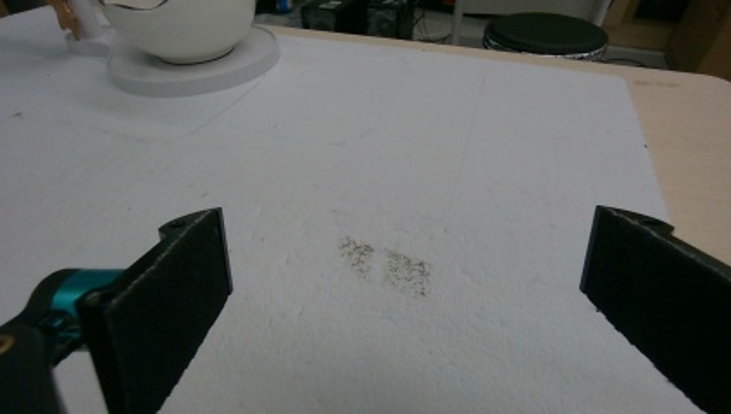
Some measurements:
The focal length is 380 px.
The camera is separated from the spot at (112, 68) by 351 mm.
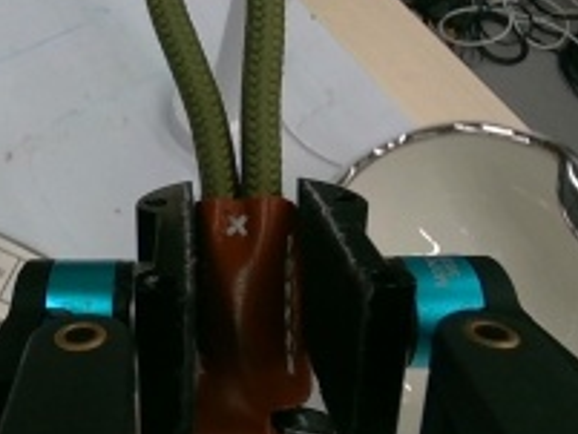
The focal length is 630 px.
The camera is separated from the spot at (142, 81) by 347 mm.
